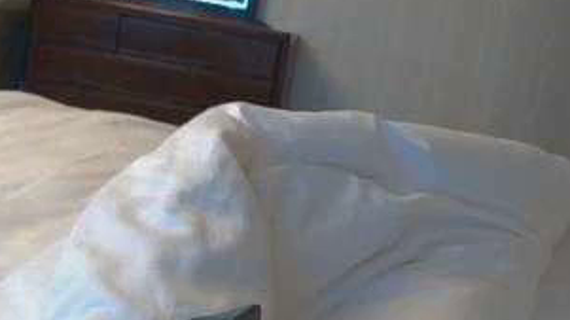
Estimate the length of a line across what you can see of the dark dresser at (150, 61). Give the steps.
Real size ≈ 115.4 cm
Opposite edges: (30, 41), (286, 85)
Size in pixels = √((286 − 30)² + (85 − 41)²) = 260 px
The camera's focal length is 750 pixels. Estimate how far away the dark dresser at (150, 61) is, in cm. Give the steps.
Distance from the camera = focal length × real size / size in pixels = 750 × 115.4 / 260 = 332.9 cm
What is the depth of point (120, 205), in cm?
43.5
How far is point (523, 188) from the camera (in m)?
1.113
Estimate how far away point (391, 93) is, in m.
3.886
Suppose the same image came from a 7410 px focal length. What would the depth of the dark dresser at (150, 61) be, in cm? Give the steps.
Distance from the camera = focal length × real size / size in pixels = 7410 × 115.4 / 260 = 3288.9 cm
